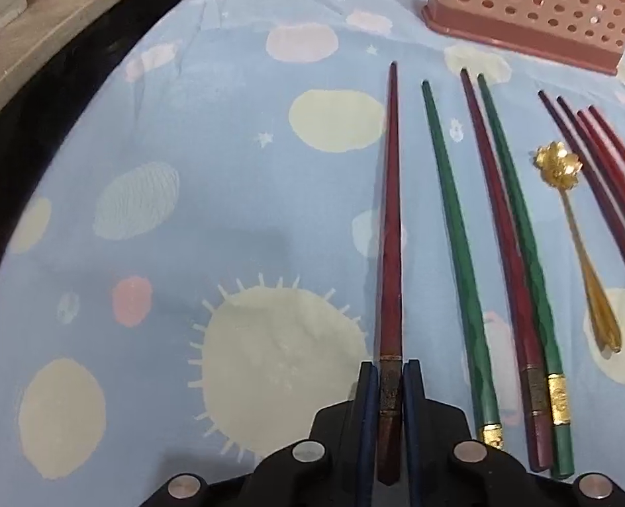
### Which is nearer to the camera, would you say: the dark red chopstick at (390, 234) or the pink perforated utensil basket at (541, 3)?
dark red chopstick

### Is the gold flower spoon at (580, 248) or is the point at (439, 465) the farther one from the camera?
gold flower spoon at (580, 248)

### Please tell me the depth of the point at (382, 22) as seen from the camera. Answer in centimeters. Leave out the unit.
27.4

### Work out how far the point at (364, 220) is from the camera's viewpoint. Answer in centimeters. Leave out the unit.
17.1

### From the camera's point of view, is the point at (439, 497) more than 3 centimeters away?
yes

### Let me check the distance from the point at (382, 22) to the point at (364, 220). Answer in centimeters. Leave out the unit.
19.6

